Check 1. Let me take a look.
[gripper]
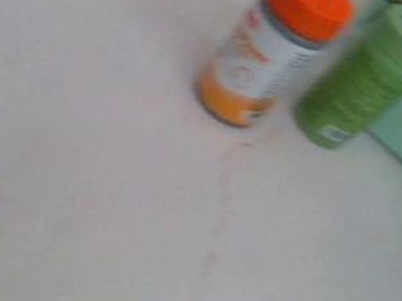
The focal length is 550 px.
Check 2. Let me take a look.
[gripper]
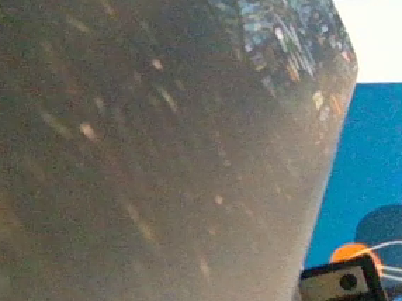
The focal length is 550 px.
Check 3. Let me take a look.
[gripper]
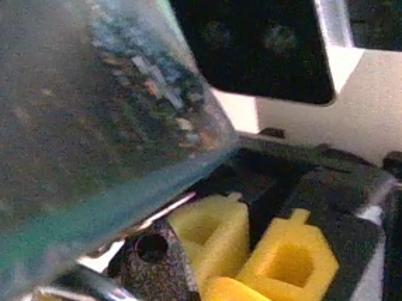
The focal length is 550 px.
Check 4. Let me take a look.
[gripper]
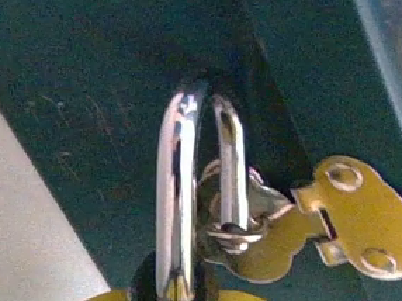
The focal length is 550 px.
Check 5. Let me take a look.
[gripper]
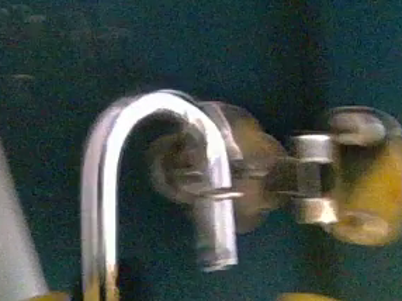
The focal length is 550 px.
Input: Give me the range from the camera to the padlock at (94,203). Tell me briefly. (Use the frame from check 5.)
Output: Estimated at 7.4 cm.
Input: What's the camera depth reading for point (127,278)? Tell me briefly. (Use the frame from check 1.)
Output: Approximately 28.3 cm.
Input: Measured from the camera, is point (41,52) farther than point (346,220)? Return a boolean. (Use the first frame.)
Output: False
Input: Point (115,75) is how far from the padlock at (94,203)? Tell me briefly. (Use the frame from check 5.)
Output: Somewhere around 3.4 cm.
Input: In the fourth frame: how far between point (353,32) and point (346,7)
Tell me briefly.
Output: Estimated: 0.4 cm.
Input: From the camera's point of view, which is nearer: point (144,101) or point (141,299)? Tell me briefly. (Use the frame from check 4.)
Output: Point (141,299), it seems.
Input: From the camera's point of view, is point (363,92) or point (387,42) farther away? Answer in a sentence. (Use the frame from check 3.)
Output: I'd go with point (363,92).
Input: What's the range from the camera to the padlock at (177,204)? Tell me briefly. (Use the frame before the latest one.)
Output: Looks like 7.3 cm.
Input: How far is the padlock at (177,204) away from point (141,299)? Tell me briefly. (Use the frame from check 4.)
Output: Around 1.3 cm.
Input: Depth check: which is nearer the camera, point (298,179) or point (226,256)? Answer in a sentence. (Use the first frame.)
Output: Point (226,256) is nearer the lens.
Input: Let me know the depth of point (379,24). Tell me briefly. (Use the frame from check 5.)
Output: Around 9.1 cm.
